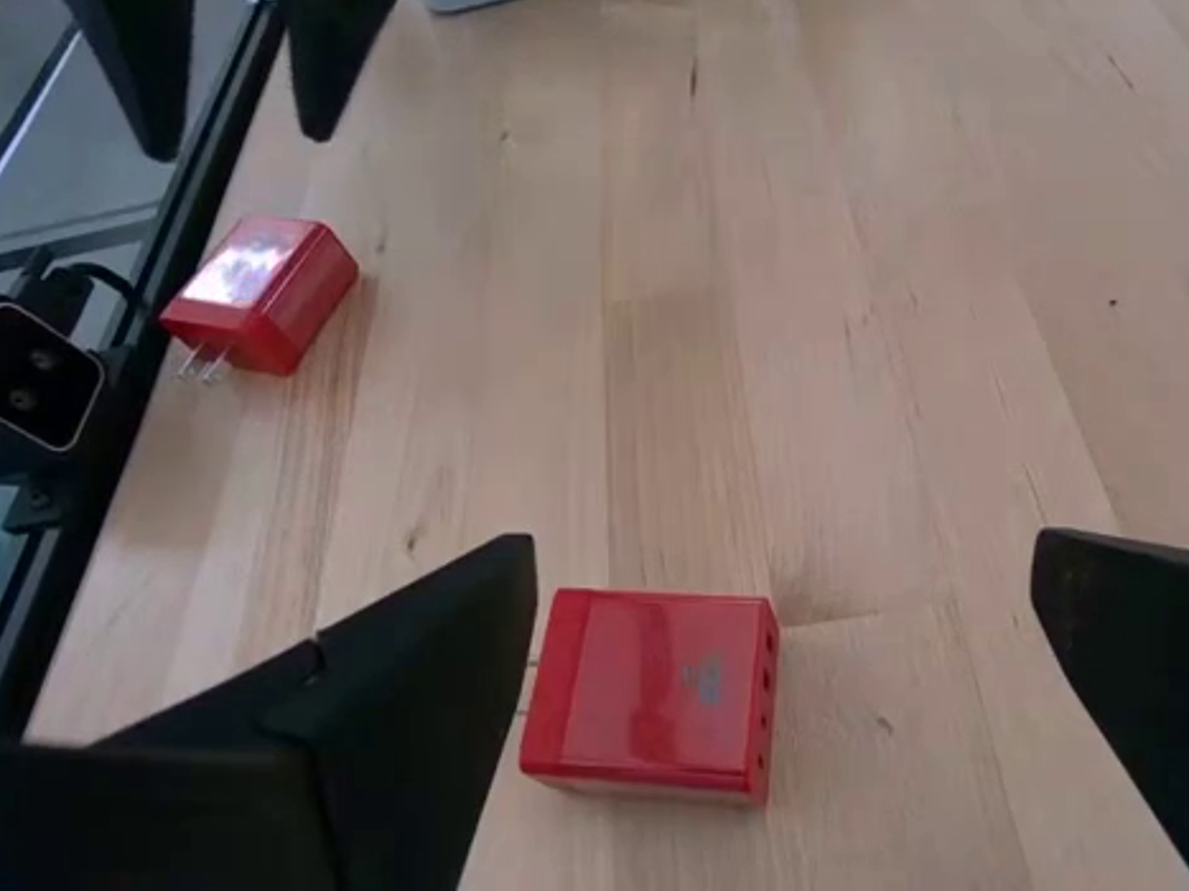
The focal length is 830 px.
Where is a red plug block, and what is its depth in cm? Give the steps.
Location: (248, 314)
Opposite edges: (212, 360), (320, 225)
Apparent size = √((320 − 212)² + (360 − 225)²) = 173 px
True size ≈ 6.6 cm
Depth = focal length × true size ÷ apparent size = 830 × 6.6 ÷ 173 = 31.7 cm
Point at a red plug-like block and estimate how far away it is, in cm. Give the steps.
Location: (655, 683)
Opposite edges: (642, 792), (658, 594)
Apparent size = √((658 − 642)² + (792 − 594)²) = 199 px
True size ≈ 4.5 cm
Depth = focal length × true size ÷ apparent size = 830 × 4.5 ÷ 199 = 18.8 cm
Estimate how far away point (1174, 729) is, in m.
0.080
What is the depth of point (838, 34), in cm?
36.5
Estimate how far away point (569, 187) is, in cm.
34.2
